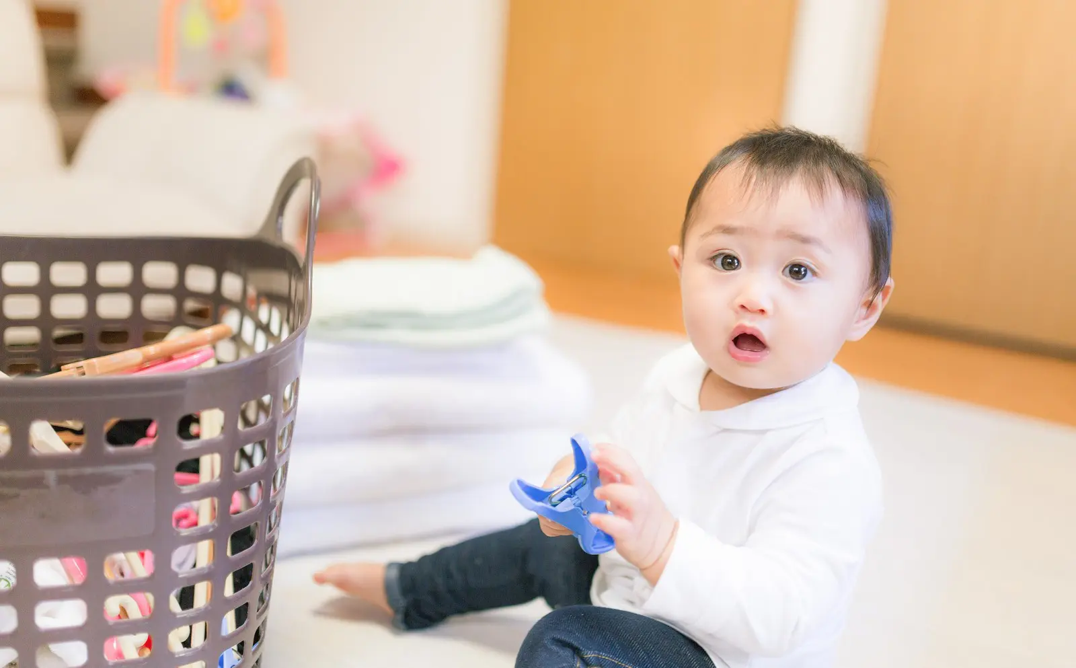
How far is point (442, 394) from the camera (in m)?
1.040
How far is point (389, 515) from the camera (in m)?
1.066
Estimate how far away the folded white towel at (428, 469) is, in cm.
104.2
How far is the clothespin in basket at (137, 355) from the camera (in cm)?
76.7
